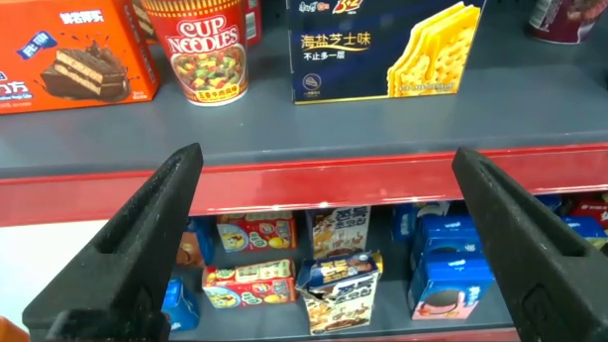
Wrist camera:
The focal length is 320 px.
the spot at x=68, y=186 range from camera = 10.6 inches.
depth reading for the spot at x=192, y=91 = 12.4 inches.
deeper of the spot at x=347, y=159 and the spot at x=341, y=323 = The spot at x=341, y=323.
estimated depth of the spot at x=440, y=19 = 10.9 inches.
